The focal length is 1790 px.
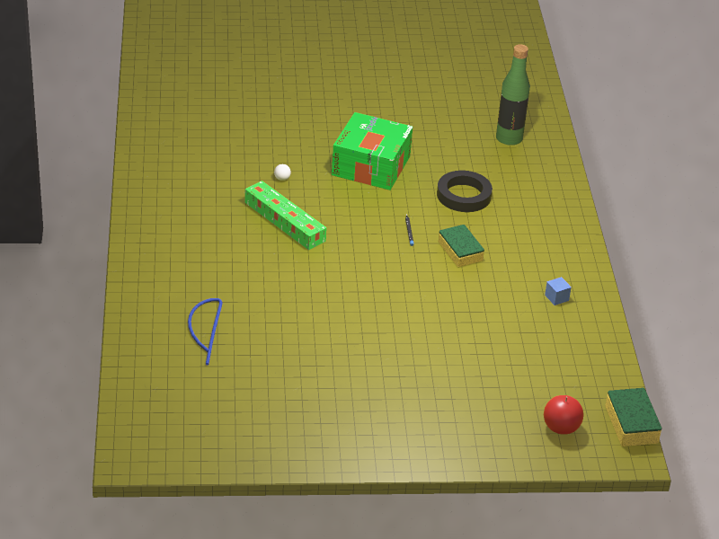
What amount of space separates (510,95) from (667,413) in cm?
95.8

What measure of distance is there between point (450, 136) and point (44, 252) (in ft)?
4.180

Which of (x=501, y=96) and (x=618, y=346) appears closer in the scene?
(x=618, y=346)

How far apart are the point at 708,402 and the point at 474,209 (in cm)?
98.4

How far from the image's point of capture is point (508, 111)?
3.873m

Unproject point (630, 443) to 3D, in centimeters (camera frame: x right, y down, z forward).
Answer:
(48.6, 31.2, 321.1)

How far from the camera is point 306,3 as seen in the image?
434.1 cm

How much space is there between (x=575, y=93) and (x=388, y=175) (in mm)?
1765

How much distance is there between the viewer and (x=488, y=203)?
12.302ft

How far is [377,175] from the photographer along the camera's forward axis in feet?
12.336

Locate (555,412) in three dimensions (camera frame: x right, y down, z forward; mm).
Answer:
(350, 256, 3193)

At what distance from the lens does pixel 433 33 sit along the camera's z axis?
4.265m

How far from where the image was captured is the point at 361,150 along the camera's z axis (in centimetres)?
374.0

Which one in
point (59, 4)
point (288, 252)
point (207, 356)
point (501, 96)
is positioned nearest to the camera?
point (207, 356)

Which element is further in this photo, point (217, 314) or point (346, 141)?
point (346, 141)

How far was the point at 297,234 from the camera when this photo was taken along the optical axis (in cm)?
361.0

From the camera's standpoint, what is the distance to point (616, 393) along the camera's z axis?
10.719 feet
